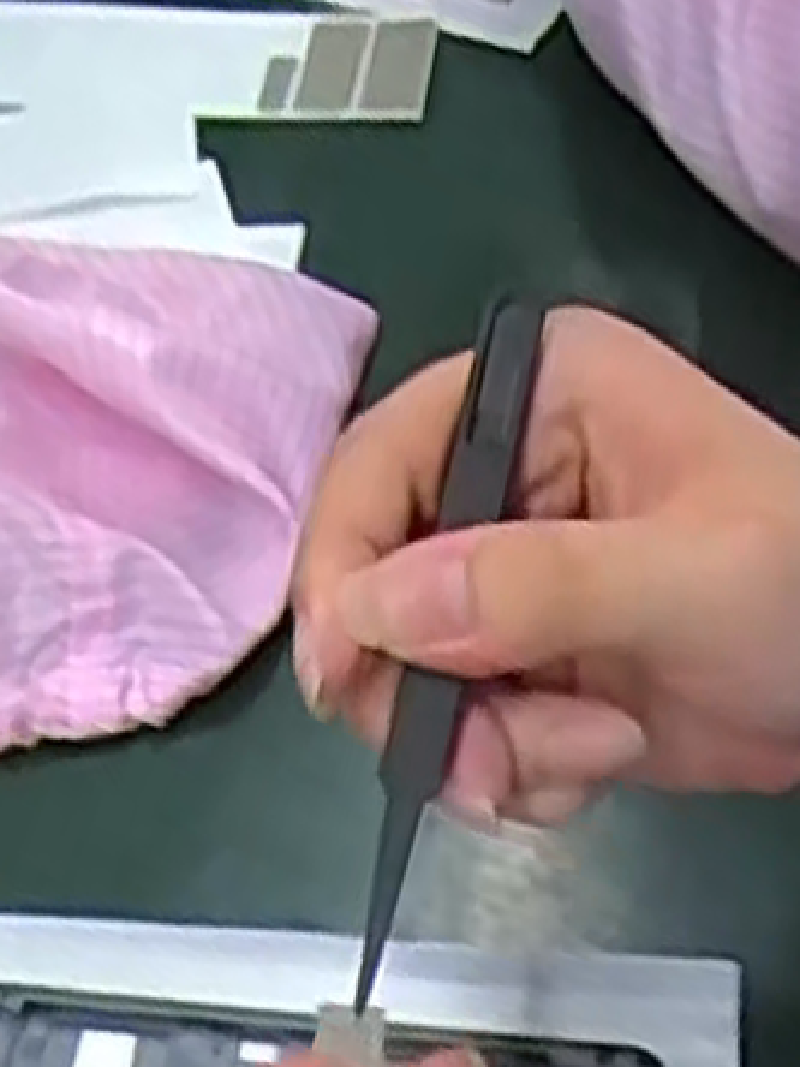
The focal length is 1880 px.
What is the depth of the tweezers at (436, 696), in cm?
28.9
